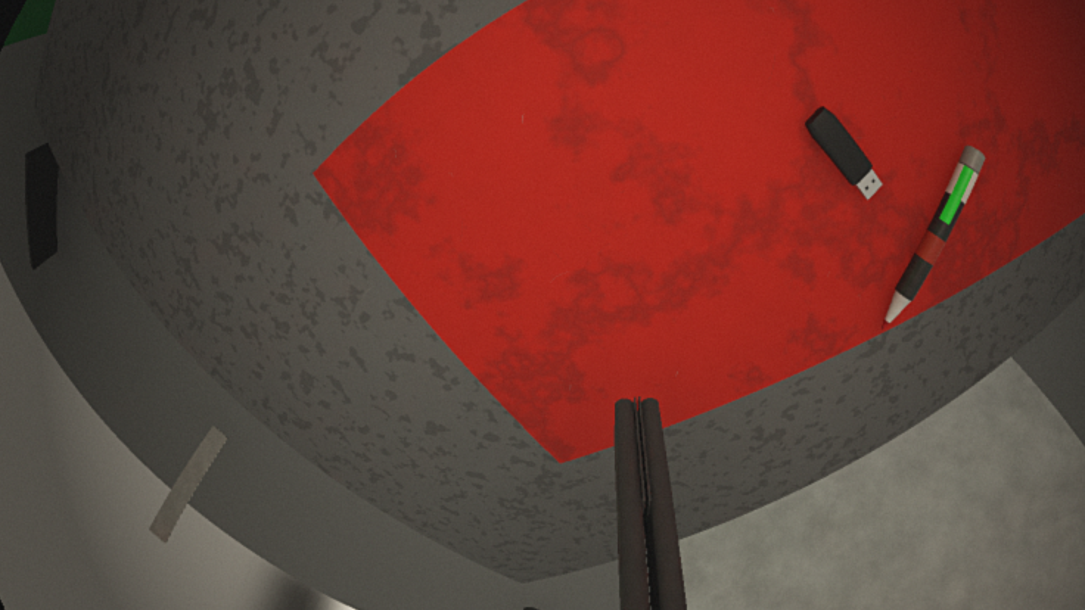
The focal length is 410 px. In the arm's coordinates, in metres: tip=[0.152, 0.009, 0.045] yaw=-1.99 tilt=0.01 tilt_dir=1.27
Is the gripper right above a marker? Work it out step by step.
Marker: pixel (936, 230)
Spot straight below the gripper: (623, 282)
Offset right in the image ≈ 0.173 m
Offset up in the image ≈ 0.043 m
Image right, in the arm's axes = (cos(yaw), sin(yaw)) = (cos(-1.99), sin(-1.99)) = (-0.407, -0.913)
Image up, in the arm's axes = (-sin(yaw), cos(yaw)) = (0.913, -0.407)
Move = offset right × image right + offset up × image up = 0.173 × (-0.407, -0.913) + 0.043 × (0.913, -0.407) = (-0.031, -0.175) m
Goal = tip + move = (0.152, 0.009) + (-0.031, -0.175) = (0.121, -0.166) m
Length of the move = √((-0.031)² + (-0.175)²) = 0.178 m
Lined up (within 0.02 m)? 0.178 ≥ 0.02, so no
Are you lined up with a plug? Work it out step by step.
Plug: pixel (842, 151)
Spot straight below the gripper: (623, 282)
Offset right in the image ≈ 0.100 m
Offset up in the image ≈ 0.075 m
Image right, in the arm's axes = (cos(yaw), sin(yaw)) = (cos(-1.99), sin(-1.99)) = (-0.407, -0.913)
Image up, in the arm's axes = (-sin(yaw), cos(yaw)) = (0.913, -0.407)
Move = offset right × image right + offset up × image up = 0.100 × (-0.407, -0.913) + 0.075 × (0.913, -0.407) = (0.028, -0.122) m
Goal = tip + move = (0.152, 0.009) + (0.028, -0.122) = (0.180, -0.113) m
Length of the move = √(0.028² + (-0.122)²) = 0.125 m
Lined up (within 0.02 m)? 0.125 ≥ 0.02, so no
